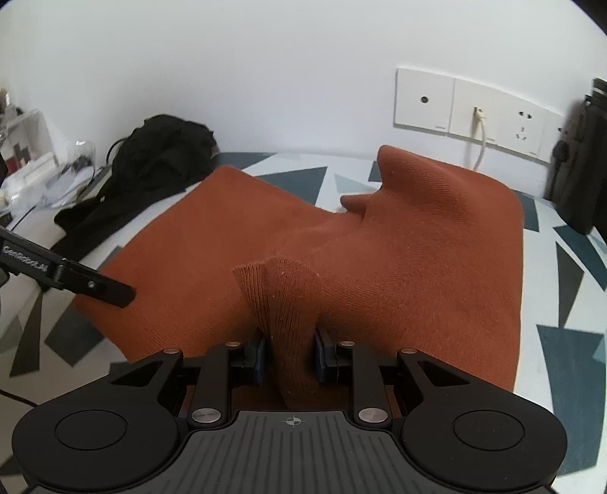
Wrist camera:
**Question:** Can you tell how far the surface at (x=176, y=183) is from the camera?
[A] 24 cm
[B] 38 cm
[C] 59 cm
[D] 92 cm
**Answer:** [B]

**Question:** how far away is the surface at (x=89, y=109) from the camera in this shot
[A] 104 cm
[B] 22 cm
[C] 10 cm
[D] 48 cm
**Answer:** [D]

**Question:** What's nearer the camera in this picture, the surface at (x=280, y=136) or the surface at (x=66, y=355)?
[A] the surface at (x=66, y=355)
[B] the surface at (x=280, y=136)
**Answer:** [A]

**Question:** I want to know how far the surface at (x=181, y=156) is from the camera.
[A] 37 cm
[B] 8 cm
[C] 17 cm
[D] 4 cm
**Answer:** [A]

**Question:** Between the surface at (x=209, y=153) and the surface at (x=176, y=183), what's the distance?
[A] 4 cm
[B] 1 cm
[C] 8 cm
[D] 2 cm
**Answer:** [C]

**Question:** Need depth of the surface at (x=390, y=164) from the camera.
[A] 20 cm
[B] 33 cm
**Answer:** [A]

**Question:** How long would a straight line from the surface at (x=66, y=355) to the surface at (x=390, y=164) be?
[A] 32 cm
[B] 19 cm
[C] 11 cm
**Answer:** [A]

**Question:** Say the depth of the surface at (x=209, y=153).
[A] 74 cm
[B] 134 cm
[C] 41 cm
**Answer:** [C]

